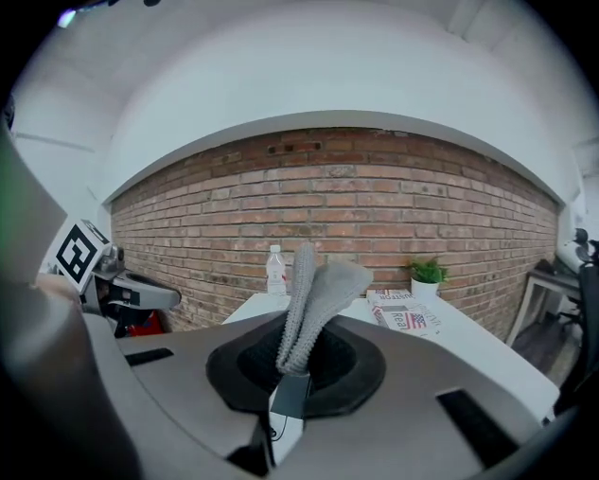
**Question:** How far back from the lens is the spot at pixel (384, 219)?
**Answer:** Its depth is about 50.2 cm.

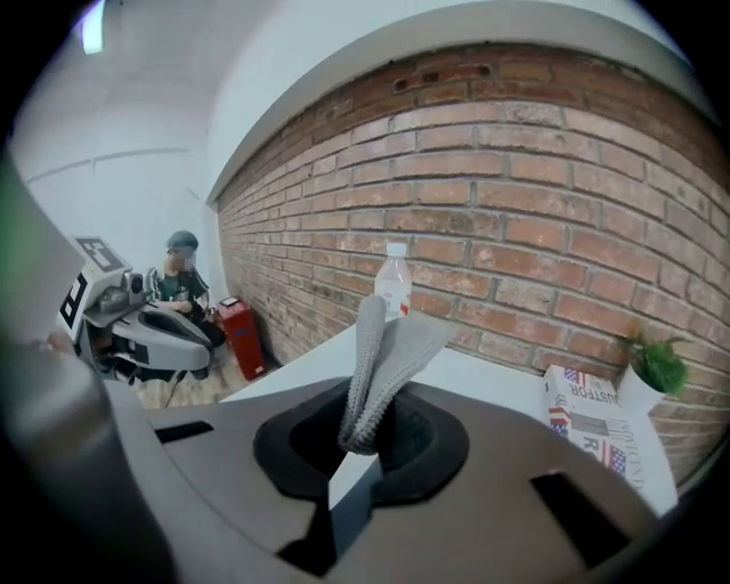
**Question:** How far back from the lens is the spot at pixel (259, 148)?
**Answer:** Its depth is about 68.5 cm.

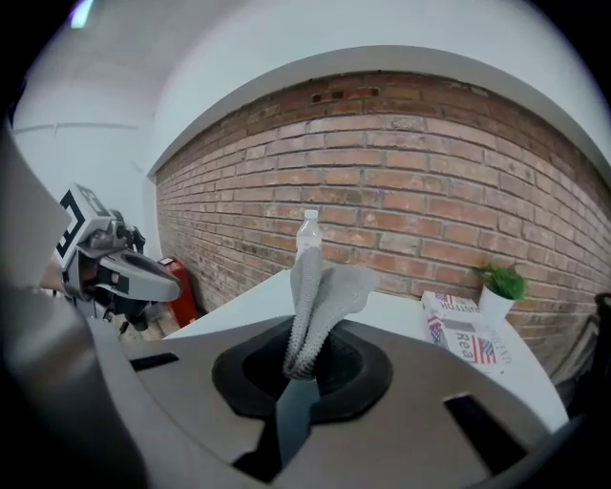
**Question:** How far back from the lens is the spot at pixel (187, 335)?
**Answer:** Its depth is about 20.0 cm.

